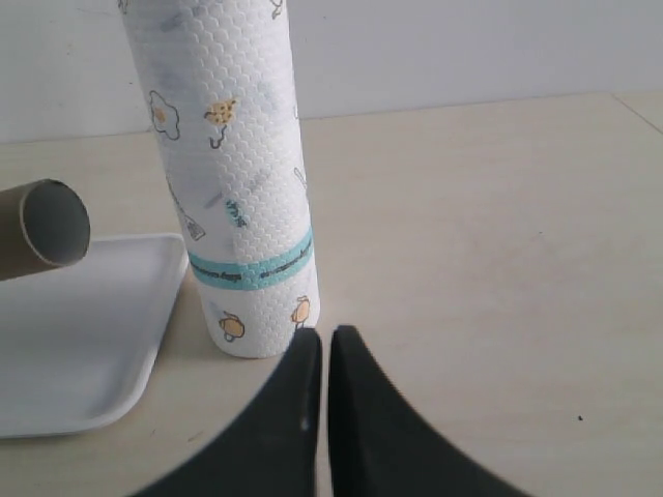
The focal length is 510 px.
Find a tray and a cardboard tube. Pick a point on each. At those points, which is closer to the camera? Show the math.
Tray: pixel (84, 325), depth ≈ 38.7 cm
Cardboard tube: pixel (45, 222), depth ≈ 27.3 cm
Comparison: 27.3 < 38.7
Closer to the camera: cardboard tube
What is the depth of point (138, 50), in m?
0.24
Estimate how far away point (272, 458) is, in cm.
6.7
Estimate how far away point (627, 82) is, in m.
0.66
